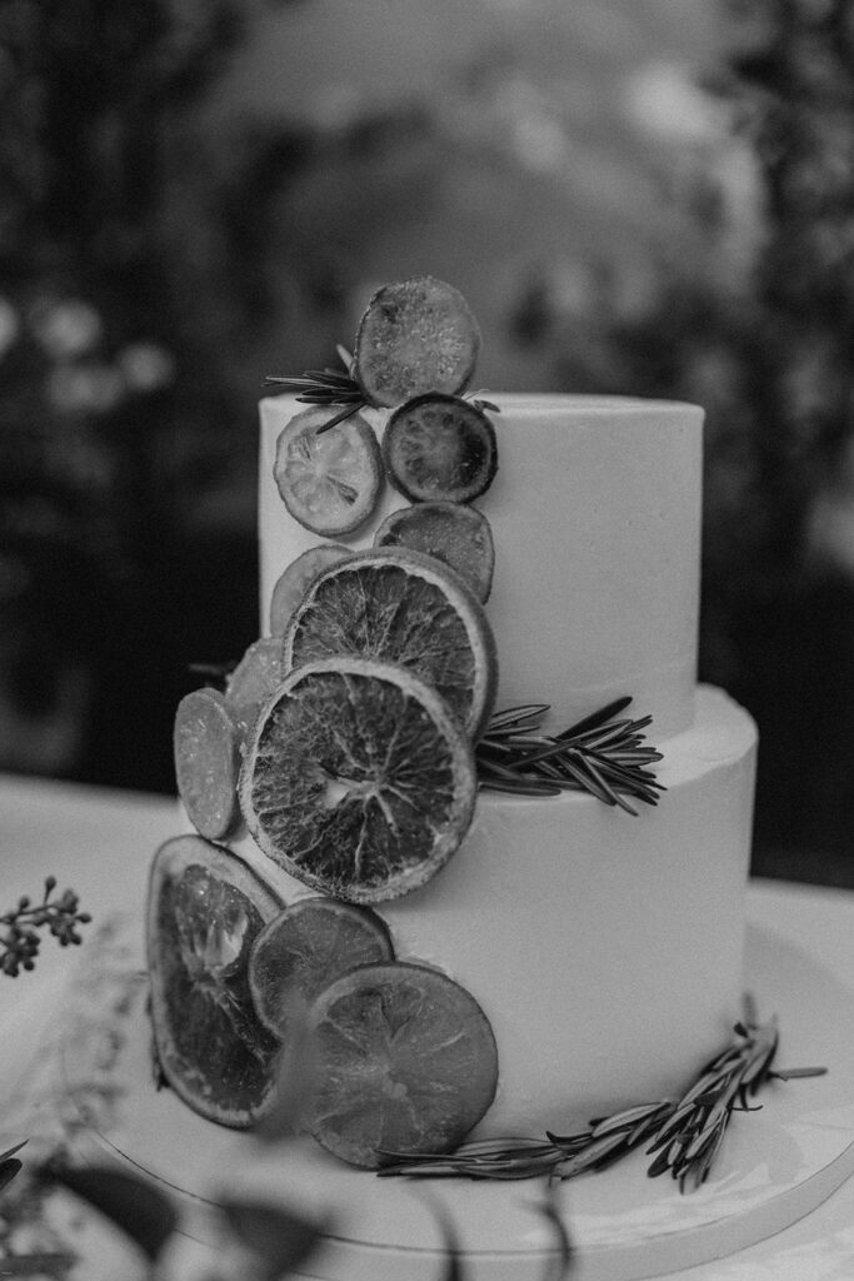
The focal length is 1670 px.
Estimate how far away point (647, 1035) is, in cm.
57.7
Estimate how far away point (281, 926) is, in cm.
54.4
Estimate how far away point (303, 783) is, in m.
0.529
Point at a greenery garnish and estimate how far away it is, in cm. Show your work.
Location: (632, 1127)
Edge pixels: (381, 1174), (823, 1070)
Span in pixels = √((823 − 381)² + (1174 − 1070)²) = 454 px
True span ≈ 15.0 cm
Distance from the camera = focal length × true span ÷ span in pixels = 1670 × 15.0 ÷ 454 = 55.2 cm
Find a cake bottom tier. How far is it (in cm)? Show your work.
Location: (597, 928)
Edge pixels: (478, 1132), (754, 729)
Span in pixels = √((754 − 478)² + (1132 − 729)²) = 488 px
True span ≈ 16.4 cm
Distance from the camera = focal length × true span ÷ span in pixels = 1670 × 16.4 ÷ 488 = 56.1 cm
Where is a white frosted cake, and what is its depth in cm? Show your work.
Location: (509, 861)
Edge pixels: (483, 1130), (522, 400)
Span in pixels = √((522 − 483)² + (1130 − 400)²) = 731 px
True span ≈ 24.5 cm
Distance from the camera = focal length × true span ÷ span in pixels = 1670 × 24.5 ÷ 731 = 56.0 cm
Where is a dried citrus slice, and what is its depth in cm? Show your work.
Location: (209, 980)
Edge pixels: (194, 837), (221, 1124)
Span in pixels = √((221 − 194)² + (1124 − 837)²) = 288 px
True span ≈ 9.8 cm
Distance from the camera = focal length × true span ÷ span in pixels = 1670 × 9.8 ÷ 288 = 56.8 cm
